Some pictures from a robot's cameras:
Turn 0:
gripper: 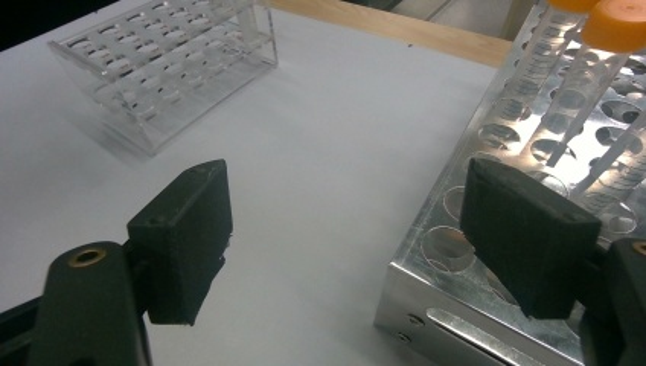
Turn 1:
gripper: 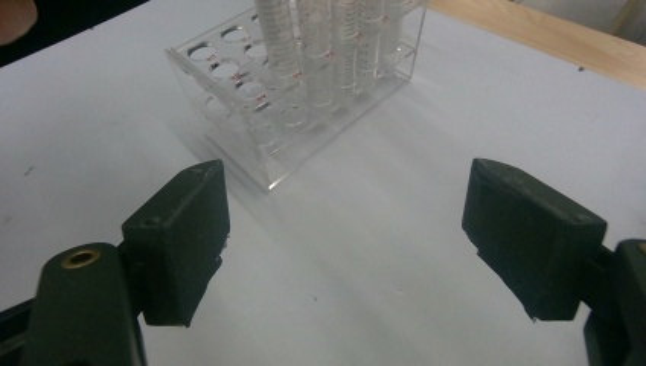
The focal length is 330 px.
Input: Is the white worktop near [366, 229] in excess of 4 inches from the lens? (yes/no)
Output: yes
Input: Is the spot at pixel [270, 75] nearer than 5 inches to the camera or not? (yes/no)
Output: no
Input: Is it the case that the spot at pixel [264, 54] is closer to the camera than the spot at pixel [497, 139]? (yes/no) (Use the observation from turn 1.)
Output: yes
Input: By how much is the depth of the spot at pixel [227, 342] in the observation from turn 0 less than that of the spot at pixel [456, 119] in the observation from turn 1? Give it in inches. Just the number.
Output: 3
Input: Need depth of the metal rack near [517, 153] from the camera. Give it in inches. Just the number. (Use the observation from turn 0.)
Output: 6
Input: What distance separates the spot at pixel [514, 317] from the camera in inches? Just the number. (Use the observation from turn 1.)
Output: 7
